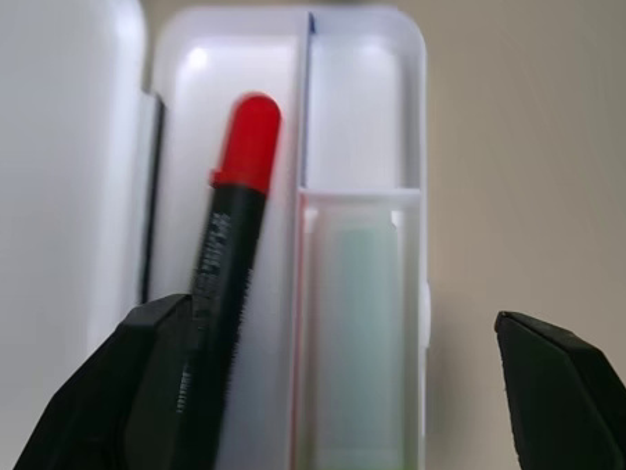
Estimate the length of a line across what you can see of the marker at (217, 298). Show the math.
True size ≈ 1.6 cm
Opposite edges: (191, 293), (244, 303)
Size in the image = √((244 − 191)² + (303 − 293)²) = 54 px
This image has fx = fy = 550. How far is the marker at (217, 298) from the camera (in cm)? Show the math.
Distance from the camera = focal length × true size ÷ size in the image = 550 × 1.6 ÷ 54 = 16.3 cm
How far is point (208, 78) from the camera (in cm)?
18.1
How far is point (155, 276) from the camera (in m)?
0.17
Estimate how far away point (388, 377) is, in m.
0.16
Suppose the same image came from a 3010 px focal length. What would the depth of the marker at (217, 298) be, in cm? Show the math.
Distance from the camera = focal length × true size ÷ size in the image = 3010 × 1.6 ÷ 54 = 89.2 cm
